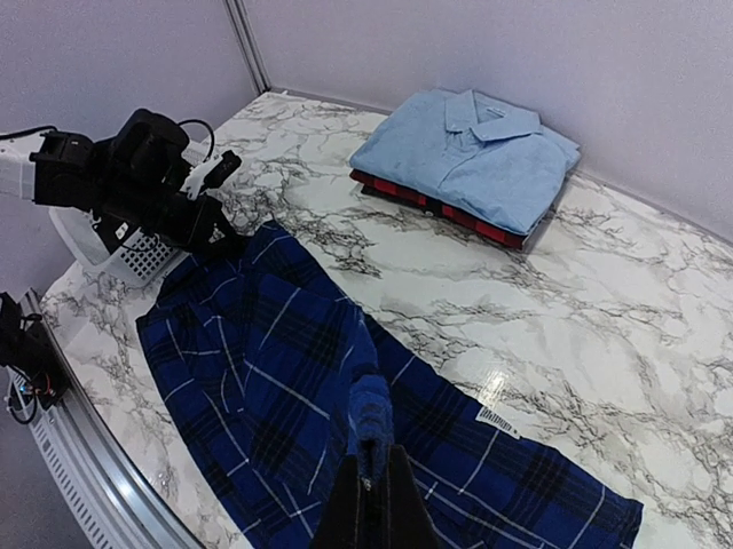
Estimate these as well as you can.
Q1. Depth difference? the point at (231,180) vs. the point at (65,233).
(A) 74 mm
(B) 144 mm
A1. (B)

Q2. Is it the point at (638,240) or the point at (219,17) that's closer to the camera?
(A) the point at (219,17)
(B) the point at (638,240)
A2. (B)

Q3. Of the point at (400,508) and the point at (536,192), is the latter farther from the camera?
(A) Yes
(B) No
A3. (A)

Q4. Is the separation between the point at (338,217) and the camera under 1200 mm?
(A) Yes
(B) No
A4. (A)

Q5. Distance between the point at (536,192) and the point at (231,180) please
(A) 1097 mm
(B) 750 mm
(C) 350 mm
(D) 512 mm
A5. (D)

